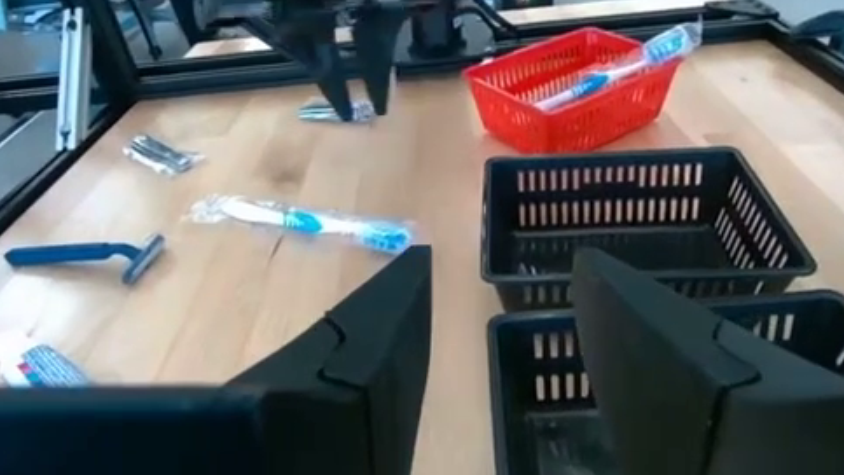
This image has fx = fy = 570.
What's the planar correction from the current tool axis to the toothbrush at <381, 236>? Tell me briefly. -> The gripper should go 2.4 inches left and 4.5 inches down.
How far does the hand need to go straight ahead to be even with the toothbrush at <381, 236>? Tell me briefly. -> That'd be 9.6 inches.
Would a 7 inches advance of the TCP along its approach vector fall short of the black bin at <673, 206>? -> Yes.
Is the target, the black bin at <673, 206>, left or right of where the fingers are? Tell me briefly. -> Right, no doubt.
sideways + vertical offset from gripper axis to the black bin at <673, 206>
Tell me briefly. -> Go 5.1 inches right and 3.6 inches down.
